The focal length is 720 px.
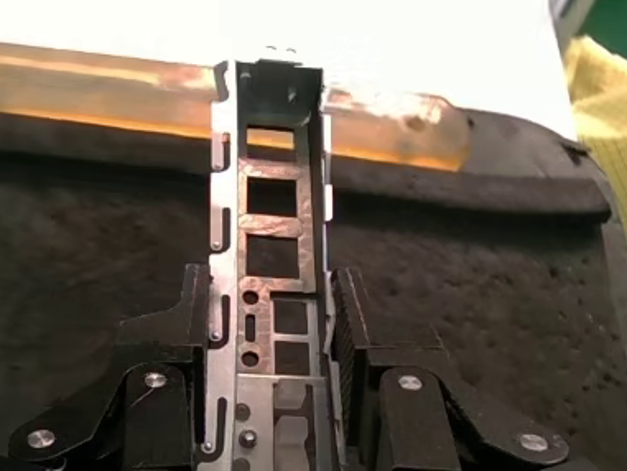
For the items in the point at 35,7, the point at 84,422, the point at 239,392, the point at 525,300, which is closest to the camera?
the point at 84,422

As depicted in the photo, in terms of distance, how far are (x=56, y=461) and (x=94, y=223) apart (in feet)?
0.694

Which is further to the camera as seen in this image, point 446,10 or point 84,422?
point 446,10

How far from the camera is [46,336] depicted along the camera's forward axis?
10.14 inches

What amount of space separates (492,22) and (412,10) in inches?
1.93

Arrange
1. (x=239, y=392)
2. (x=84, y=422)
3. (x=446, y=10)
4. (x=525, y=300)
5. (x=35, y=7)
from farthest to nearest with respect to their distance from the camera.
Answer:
(x=446, y=10) > (x=35, y=7) > (x=525, y=300) > (x=239, y=392) > (x=84, y=422)

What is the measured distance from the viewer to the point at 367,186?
1.052 feet

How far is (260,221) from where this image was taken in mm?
156

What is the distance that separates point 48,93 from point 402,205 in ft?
0.554

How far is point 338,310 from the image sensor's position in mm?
136

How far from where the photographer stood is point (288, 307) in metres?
0.150

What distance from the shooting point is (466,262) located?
1.035 ft

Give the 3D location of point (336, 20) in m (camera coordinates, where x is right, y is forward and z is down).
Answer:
(0.012, 0.419, -0.121)

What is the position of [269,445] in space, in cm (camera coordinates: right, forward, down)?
(-0.8, 13.1, 3.9)

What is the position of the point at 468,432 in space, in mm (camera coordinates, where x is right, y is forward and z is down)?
(22, 104, 28)

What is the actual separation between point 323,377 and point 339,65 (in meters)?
0.283

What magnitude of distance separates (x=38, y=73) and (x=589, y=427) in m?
0.282

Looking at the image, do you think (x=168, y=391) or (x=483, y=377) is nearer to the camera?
(x=168, y=391)

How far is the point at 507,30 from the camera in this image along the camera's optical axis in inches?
17.50

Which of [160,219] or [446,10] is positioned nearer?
[160,219]

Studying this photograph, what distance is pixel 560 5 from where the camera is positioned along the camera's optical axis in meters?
0.484

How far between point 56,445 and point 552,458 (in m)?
0.065

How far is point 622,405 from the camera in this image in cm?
29.0
